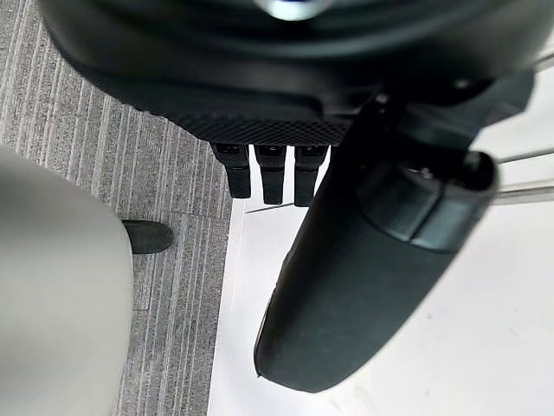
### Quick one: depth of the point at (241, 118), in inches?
~2.6 inches.

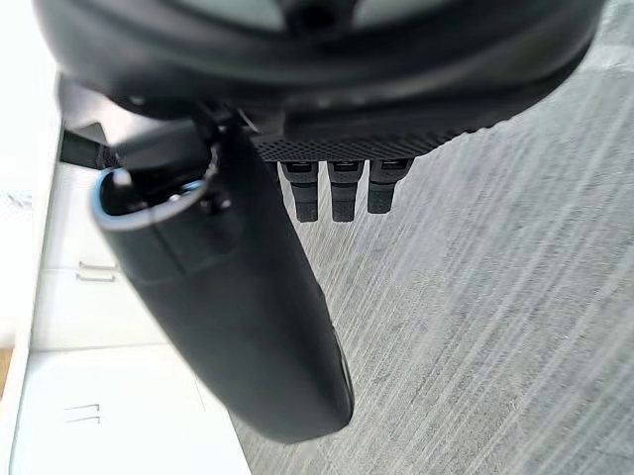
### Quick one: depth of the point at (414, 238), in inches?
~30.7 inches.

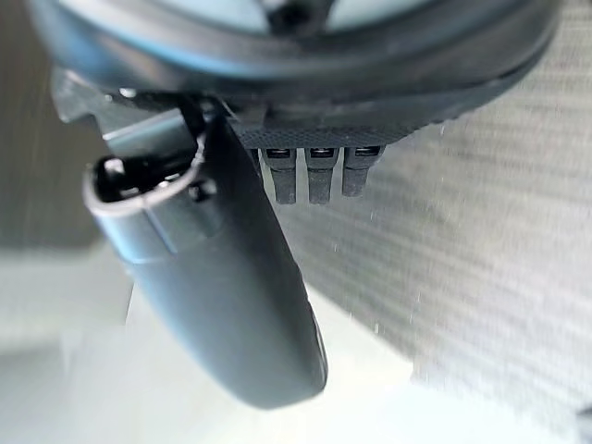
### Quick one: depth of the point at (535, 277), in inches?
~19.9 inches.

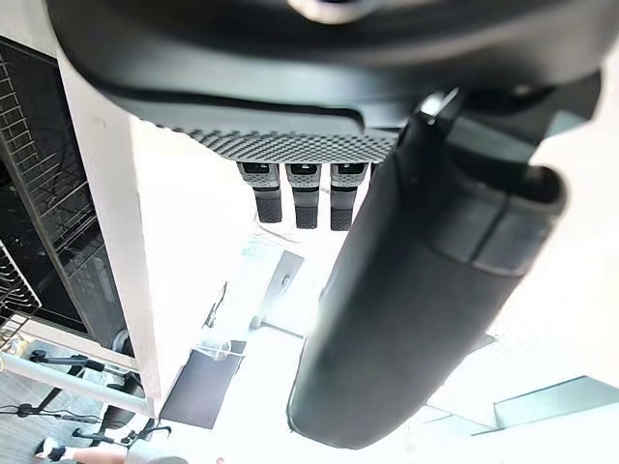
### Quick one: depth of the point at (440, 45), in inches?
~1.5 inches.

